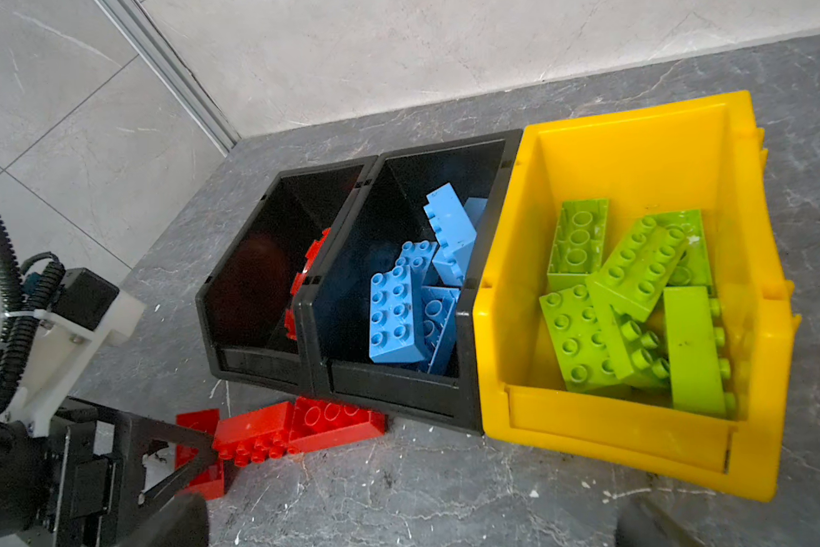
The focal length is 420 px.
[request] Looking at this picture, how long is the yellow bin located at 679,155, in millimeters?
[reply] 183 mm, roughly.
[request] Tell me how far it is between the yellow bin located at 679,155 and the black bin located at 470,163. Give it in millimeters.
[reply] Around 129 mm, point to point.
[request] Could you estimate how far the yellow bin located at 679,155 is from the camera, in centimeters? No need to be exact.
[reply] Looks like 25 cm.
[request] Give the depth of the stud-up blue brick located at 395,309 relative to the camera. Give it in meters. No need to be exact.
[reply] Roughly 0.27 m from the viewpoint.
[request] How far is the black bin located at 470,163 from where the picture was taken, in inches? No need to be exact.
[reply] That's 12 in.
